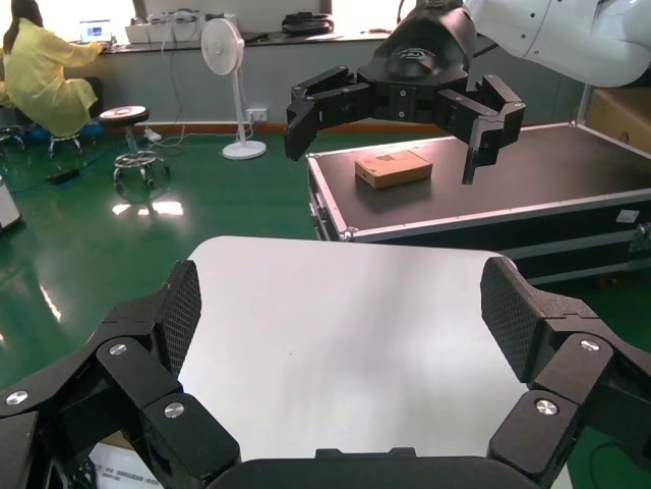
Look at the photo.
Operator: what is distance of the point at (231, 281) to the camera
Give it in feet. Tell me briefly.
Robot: It's about 2.6 ft away.
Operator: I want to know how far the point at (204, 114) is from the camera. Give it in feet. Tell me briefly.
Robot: It's 12.8 ft away.
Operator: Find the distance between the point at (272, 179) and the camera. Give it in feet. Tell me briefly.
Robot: 10.6 ft, roughly.
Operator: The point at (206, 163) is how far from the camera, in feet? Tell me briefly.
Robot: Roughly 11.2 ft from the viewpoint.
